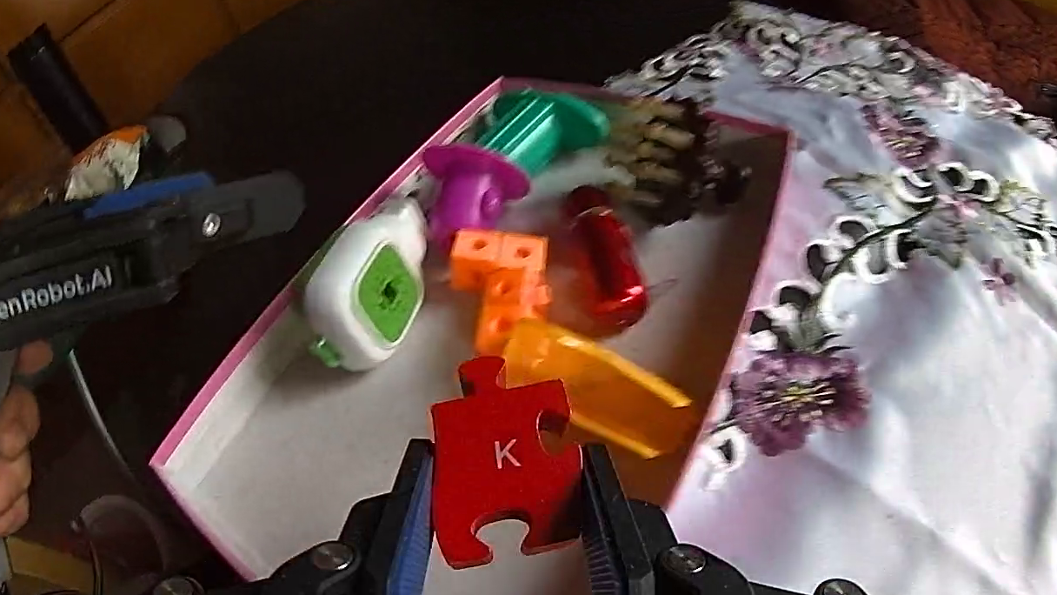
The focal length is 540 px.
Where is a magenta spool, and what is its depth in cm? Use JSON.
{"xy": [466, 190], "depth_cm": 24.6}
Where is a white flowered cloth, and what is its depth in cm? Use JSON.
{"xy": [944, 317], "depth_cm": 18.7}
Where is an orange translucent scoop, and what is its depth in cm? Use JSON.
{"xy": [596, 386], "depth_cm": 17.6}
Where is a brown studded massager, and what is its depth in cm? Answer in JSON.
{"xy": [670, 156], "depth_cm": 21.7}
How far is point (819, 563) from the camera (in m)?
0.147
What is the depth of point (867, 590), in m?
0.136
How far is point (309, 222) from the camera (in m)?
0.320
